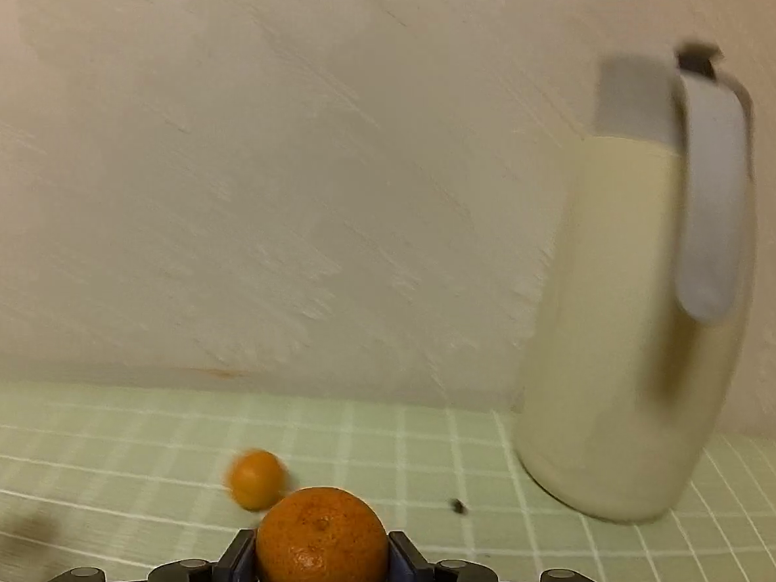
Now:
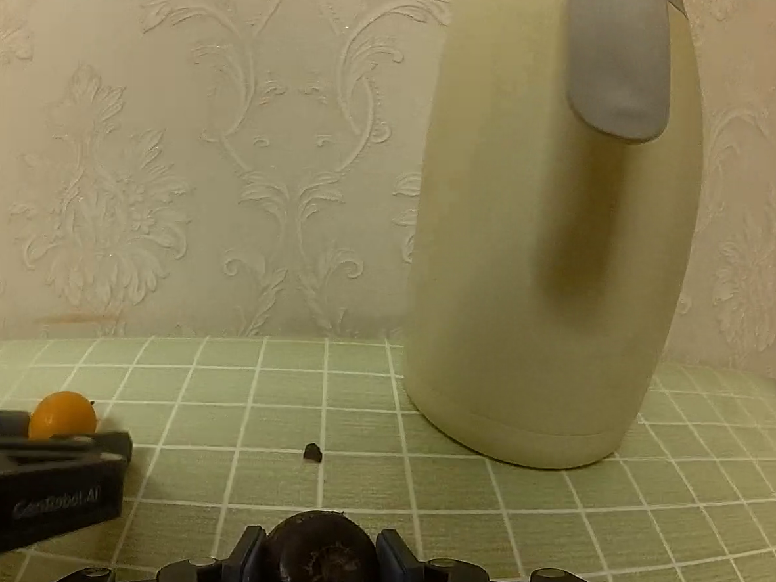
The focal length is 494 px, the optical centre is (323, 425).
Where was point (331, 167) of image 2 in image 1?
[460, 266]
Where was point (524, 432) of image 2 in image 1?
[609, 495]
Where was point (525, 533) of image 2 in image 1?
[609, 569]
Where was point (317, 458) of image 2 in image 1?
[460, 511]
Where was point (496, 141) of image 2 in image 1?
[611, 287]
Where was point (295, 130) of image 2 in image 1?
[433, 232]
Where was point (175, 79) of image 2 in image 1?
[332, 175]
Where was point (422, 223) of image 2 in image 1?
[543, 331]
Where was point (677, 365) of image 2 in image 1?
[721, 433]
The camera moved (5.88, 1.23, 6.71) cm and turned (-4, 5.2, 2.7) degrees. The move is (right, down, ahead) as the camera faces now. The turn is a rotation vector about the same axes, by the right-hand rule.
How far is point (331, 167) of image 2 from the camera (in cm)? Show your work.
Same point in image 1: (460, 266)
Lens distortion: too large to triangulate
Depth by eye: about 27.0 cm
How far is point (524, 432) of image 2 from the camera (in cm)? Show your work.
Same point in image 1: (609, 495)
Lens distortion: too large to triangulate
Depth by eye: about 20.3 cm
